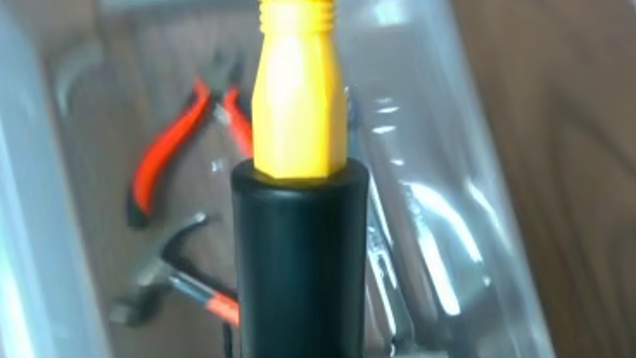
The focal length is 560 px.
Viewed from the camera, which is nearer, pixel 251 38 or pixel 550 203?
pixel 251 38

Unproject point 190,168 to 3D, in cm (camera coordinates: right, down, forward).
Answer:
(-6.7, -0.5, 29.1)

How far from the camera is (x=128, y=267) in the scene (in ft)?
0.900

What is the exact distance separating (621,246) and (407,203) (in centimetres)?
14.2

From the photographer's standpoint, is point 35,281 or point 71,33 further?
point 71,33

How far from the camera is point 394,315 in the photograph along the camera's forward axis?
0.996 feet

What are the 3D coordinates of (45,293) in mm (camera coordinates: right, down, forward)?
(-132, 55, 263)

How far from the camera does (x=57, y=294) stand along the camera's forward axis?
0.264 metres

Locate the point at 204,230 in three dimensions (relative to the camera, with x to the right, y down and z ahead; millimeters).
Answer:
(-59, 27, 287)

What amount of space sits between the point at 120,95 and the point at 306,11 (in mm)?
240

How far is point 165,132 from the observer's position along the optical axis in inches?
11.46

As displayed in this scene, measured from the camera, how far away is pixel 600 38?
37.2cm

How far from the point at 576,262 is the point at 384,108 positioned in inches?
5.81

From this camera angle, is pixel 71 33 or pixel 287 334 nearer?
pixel 287 334

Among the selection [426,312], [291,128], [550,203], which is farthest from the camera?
[550,203]

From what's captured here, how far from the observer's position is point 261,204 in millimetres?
72

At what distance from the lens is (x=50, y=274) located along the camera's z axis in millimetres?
265

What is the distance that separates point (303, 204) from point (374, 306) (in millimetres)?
242

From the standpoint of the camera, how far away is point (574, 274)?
336 mm

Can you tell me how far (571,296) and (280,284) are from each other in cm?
30.7

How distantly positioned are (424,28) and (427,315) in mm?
168

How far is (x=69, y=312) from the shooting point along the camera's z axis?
264mm

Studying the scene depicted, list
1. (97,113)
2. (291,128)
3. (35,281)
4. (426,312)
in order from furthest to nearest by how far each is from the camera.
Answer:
(426,312)
(97,113)
(35,281)
(291,128)
